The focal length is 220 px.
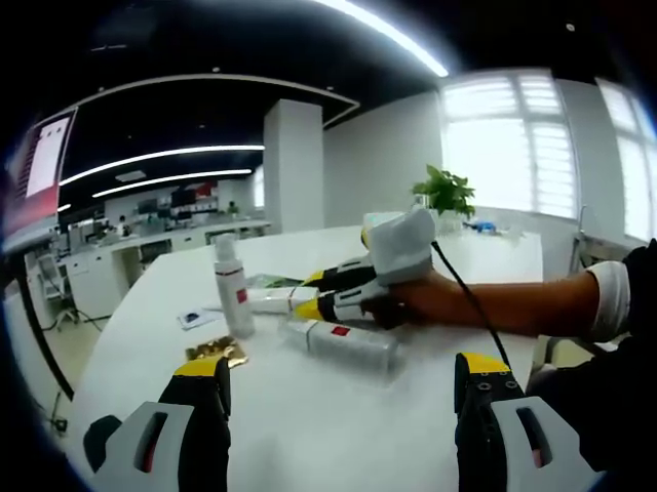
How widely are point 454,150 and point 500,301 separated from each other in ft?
8.423

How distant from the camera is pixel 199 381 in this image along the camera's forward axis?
0.071m

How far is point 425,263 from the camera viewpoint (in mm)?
216

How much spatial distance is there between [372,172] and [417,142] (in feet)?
2.978

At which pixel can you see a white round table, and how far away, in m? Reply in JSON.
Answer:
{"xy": [340, 431], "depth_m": 0.117}

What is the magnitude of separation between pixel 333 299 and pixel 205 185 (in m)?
5.675

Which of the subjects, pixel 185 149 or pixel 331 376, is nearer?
pixel 331 376

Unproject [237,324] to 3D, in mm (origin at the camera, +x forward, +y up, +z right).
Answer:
(228, -77, -118)

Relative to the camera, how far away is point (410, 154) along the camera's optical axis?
2.533 meters

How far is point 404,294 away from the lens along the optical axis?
0.234m

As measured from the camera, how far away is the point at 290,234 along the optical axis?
3.847 ft

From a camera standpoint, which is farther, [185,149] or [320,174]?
[185,149]

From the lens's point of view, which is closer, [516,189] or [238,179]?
[516,189]

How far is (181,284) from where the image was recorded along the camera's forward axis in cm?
41.0

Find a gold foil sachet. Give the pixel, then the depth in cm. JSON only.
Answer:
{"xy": [222, 351], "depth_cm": 20.0}

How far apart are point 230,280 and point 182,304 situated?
19.4 centimetres

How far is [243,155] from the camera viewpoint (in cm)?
471.6

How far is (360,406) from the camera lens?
0.461ft

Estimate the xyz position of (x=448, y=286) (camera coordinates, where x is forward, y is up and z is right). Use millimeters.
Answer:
(229, -32, 127)
